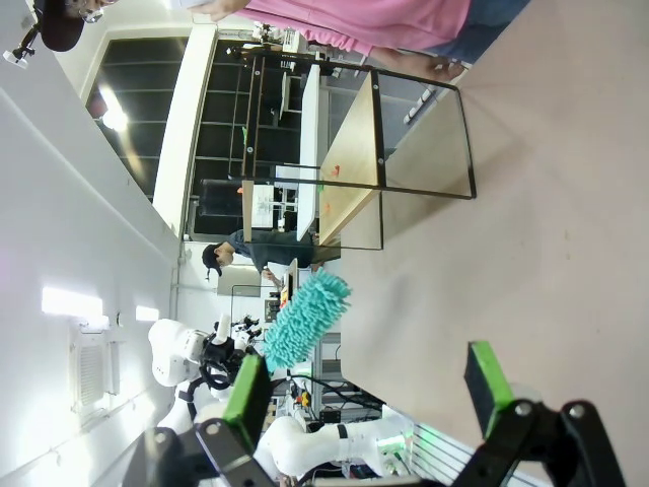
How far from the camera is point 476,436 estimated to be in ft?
1.50

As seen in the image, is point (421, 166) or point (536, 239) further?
point (421, 166)

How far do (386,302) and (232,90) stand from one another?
601.0cm

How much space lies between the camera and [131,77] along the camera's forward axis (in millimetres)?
5438

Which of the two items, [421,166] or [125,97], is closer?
[421,166]

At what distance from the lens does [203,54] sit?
5.65 metres

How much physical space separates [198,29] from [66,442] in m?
6.62

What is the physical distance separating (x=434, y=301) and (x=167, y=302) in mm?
5115

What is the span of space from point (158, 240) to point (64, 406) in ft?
9.45

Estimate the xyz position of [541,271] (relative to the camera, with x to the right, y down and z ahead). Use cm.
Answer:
(26.2, 1.9, 38.1)

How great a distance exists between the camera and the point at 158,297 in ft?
15.26

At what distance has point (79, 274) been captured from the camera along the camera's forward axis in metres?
2.57

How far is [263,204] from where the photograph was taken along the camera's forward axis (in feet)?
17.12

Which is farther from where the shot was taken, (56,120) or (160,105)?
(160,105)

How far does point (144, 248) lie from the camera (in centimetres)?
414.4

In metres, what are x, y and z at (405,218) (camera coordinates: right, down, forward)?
(0.185, -0.078, 0.773)

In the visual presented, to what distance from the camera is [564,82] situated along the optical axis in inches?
12.90

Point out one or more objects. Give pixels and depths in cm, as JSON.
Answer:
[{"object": "shelf", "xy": [355, 163], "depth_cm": 58.2}]
